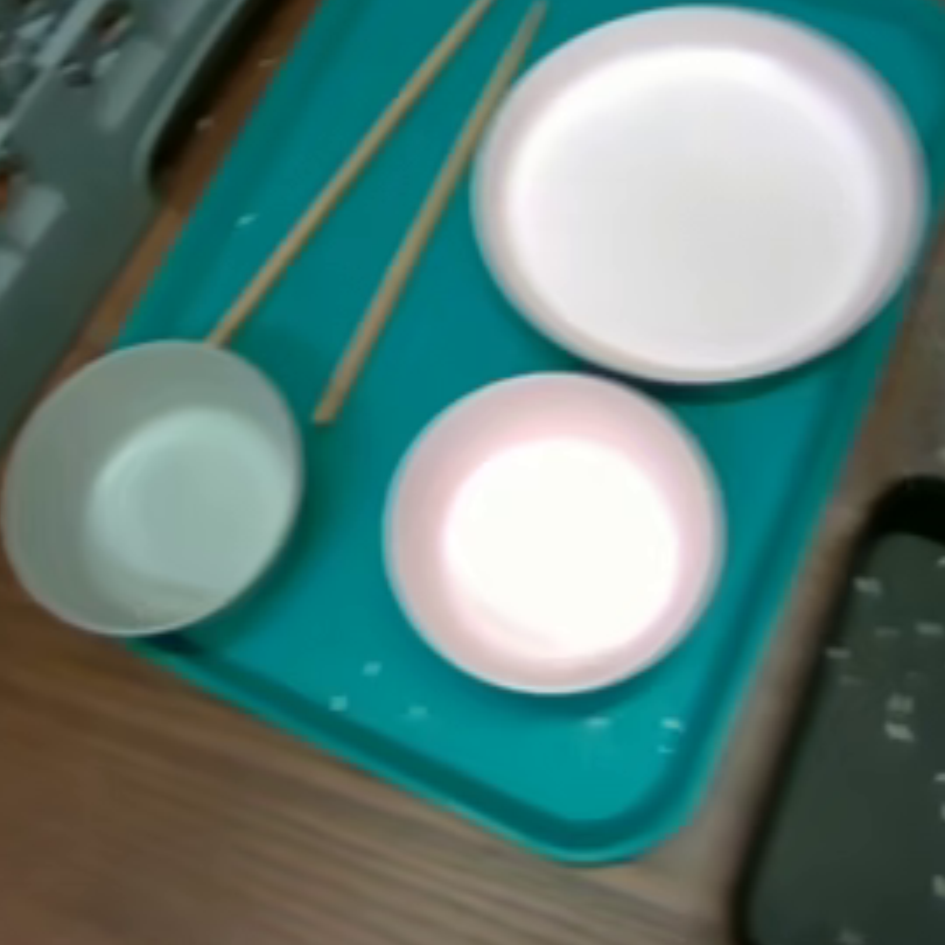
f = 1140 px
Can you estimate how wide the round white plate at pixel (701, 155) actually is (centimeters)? 18.9 centimeters
